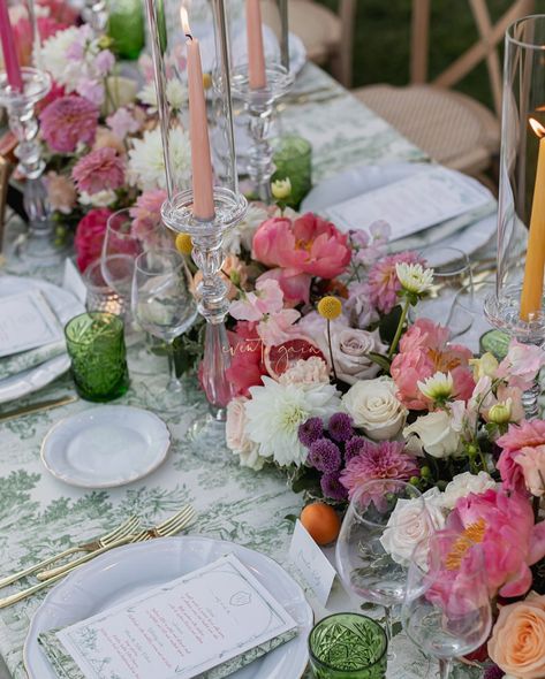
the pink taper candle at (198, 131) span across: 2 centimeters
the clear wine glass at (375, 543) aperture needed: 8 centimeters
estimated 3D distance, the clear wine glass at (375, 543) to the gold cutlery at (135, 538): 32 centimeters
